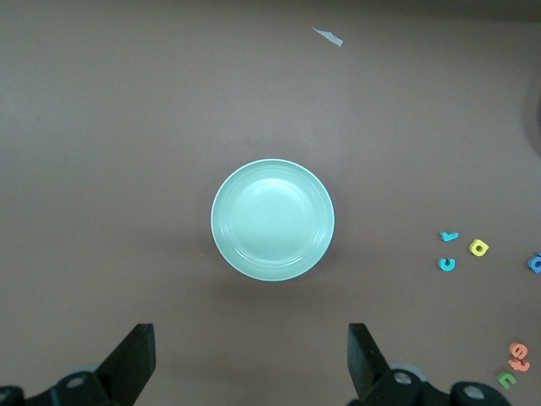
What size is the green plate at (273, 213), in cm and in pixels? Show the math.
Real size ≈ 19.7 cm
Edges: (211, 219), (334, 219)
Size in pixels = 334 - 211 = 123 px
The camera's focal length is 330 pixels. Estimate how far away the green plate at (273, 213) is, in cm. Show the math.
Distance = focal length * real size / size in pixels = 330 * 19.7 / 123 = 52.9 cm
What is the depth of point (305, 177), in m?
0.52
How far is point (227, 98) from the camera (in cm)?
53.5
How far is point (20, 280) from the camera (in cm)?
56.8
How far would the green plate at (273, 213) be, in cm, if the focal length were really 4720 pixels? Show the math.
Distance = focal length * real size / size in pixels = 4720 * 19.7 / 123 = 756.0 cm
